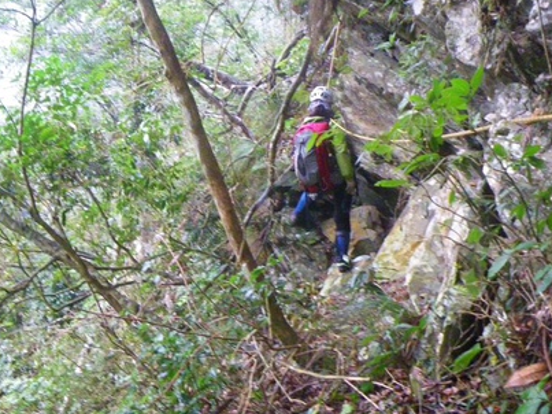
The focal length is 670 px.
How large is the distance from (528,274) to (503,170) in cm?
61

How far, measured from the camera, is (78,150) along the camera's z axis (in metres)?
5.75

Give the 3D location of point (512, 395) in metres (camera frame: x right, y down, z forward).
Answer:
(1.16, 0.92, 3.41)

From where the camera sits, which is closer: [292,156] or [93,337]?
[93,337]

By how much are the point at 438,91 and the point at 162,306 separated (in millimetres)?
3498

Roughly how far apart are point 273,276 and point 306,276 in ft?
7.48

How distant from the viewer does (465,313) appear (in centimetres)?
429

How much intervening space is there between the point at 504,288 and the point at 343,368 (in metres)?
1.25

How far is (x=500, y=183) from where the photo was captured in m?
4.23

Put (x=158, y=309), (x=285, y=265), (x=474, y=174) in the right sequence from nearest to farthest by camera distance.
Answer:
(x=474, y=174), (x=158, y=309), (x=285, y=265)

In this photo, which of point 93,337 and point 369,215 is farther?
point 369,215

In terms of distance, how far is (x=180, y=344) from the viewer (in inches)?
186

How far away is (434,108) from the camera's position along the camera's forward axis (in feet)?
9.69

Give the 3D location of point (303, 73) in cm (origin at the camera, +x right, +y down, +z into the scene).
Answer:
(31, -154, 772)

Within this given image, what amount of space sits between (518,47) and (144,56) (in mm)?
5139

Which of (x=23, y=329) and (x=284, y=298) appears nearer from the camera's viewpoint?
(x=284, y=298)

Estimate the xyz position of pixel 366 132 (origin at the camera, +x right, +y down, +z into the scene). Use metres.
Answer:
(0.98, -0.82, 7.39)

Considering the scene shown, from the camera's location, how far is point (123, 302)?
5.85m

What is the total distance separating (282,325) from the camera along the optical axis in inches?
197

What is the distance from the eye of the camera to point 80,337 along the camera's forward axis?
19.3ft

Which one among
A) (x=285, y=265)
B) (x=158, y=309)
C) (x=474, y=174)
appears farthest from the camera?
(x=285, y=265)

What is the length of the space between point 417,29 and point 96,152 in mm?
3180

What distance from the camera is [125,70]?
7826mm
